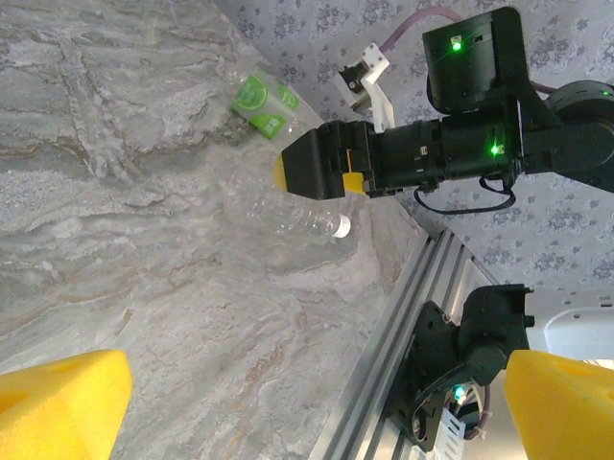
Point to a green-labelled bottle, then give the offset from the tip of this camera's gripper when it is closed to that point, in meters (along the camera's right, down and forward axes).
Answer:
[261, 101], offset (-0.066, -0.203, 0.394)

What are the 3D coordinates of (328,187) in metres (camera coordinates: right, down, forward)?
(0.014, -0.036, 0.317)

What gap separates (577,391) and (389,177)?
0.28m

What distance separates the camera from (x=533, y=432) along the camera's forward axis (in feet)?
0.27

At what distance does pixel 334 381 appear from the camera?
1.266 feet

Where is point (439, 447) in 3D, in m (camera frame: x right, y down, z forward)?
(0.146, 0.247, 0.425)

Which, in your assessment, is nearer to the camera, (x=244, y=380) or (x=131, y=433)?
(x=131, y=433)

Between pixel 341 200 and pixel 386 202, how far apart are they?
4.29 inches

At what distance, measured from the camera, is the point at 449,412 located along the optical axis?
1.519ft

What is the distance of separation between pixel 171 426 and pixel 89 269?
0.14 m

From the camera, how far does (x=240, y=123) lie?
1.681 feet

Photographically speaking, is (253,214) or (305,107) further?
(305,107)

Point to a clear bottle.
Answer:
[307, 215]

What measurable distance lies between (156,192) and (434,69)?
27.9cm

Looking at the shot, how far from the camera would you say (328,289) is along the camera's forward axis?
449 millimetres

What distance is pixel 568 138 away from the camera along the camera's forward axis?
259mm

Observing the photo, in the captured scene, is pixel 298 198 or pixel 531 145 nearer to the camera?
pixel 531 145

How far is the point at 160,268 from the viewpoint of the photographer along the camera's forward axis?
33.9 centimetres

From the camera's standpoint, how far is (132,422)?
0.27 meters
